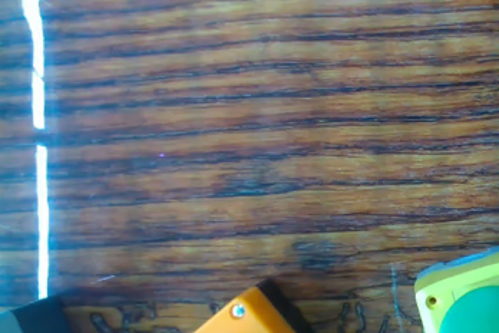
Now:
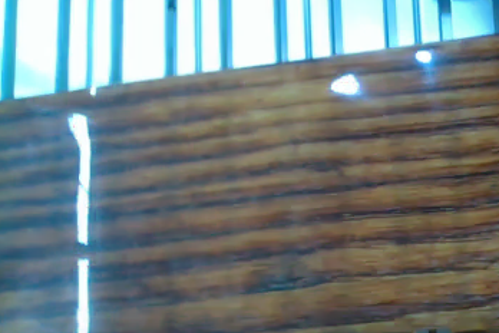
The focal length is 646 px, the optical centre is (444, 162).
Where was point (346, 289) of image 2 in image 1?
[319, 197]
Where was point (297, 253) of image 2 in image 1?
[268, 158]
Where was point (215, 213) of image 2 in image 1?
[180, 112]
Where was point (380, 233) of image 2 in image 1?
[356, 141]
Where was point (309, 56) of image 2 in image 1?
out of view
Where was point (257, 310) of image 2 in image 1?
[226, 215]
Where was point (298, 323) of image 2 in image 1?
[270, 229]
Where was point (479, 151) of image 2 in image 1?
[464, 59]
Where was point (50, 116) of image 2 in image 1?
out of view
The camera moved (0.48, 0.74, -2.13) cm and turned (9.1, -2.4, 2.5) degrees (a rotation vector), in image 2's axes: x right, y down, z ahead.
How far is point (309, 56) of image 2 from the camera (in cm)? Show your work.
Match in image 1: out of view, so can't triangulate
Depth ~ 46.3 cm
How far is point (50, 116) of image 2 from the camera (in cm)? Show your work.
Match in image 1: out of view, so can't triangulate
Depth ~ 46.1 cm
